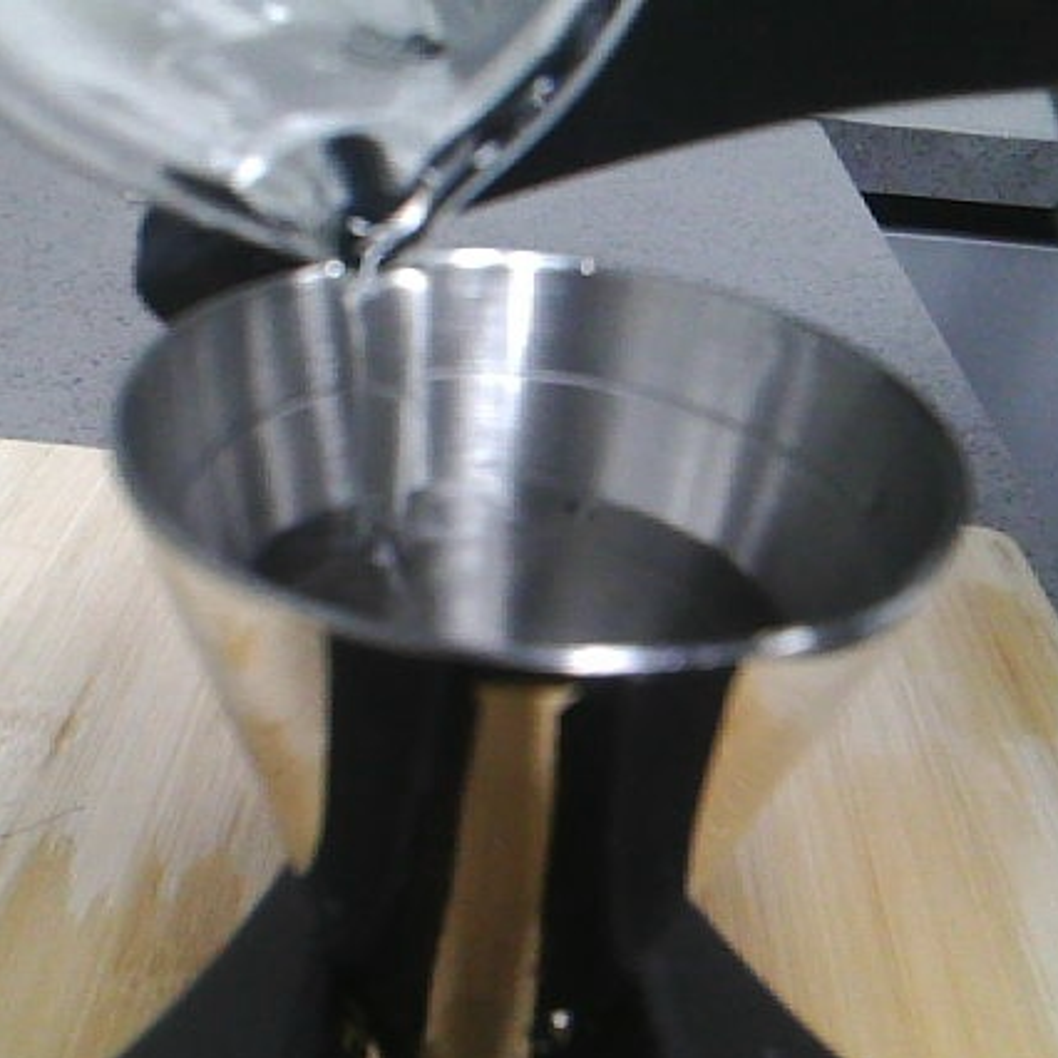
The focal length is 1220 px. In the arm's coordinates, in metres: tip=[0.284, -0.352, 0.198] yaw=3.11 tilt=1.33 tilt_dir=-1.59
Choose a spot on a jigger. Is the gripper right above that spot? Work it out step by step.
Jigger: at (537, 584)
Where the gripper would land: (471, 894)
Error right in the image ≈ 0.004 m
Error up in the image ≈ -0.002 m
Image right, in the arm's axes = (cos(yaw), sin(yaw)) = (cos(3.11), sin(3.11)) = (-1.000, 0.032)
Image up, in the arm's axes = (-sin(yaw), cos(yaw)) = (-0.032, -1.000)
Move = error right × image right + error up × image up = 0.004 × (-1.000, 0.032) + (-0.002) × (-0.032, -1.000) = (-0.004, 0.002) m
Target = tip + move = (0.284, -0.352) + (-0.004, 0.002) = (0.280, -0.350) m
Distance to move = √((-0.004)² + 0.002²) = 0.004 m
Lined up (within 0.02 m)? 0.004 < 0.02, so yes
